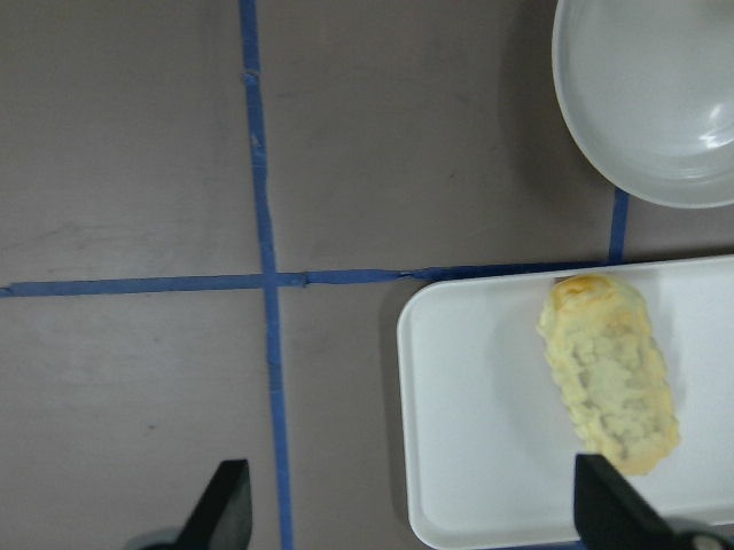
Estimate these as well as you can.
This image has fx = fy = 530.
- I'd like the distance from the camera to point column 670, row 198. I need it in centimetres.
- 33.1 centimetres.
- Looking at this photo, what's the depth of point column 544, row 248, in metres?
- 0.362 metres.
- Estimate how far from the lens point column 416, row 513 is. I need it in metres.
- 0.411 metres.
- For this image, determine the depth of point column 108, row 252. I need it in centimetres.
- 35.3 centimetres.
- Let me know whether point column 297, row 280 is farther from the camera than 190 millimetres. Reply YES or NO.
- YES.
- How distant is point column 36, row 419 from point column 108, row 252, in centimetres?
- 14.2 centimetres.
